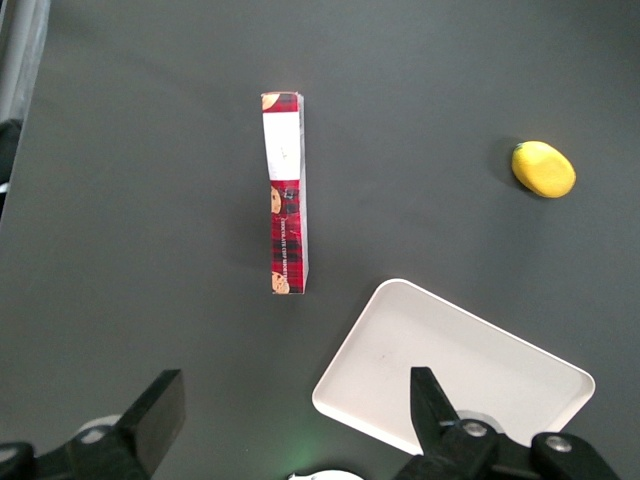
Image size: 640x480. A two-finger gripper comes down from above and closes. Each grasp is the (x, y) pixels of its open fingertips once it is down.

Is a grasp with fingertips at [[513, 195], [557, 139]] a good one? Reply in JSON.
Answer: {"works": true}

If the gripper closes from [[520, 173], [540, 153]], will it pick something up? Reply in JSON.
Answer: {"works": false, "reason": "too_narrow"}

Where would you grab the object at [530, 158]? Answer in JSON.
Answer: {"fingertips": [[514, 189], [557, 147]]}

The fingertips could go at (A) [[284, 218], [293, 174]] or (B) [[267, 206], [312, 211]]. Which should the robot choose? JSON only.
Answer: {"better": "B", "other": "too_narrow"}

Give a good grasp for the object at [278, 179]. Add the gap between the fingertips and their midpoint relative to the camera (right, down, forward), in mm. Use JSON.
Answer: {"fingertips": [[266, 197], [311, 197]], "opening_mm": 56, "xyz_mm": [-42, -59, 479]}

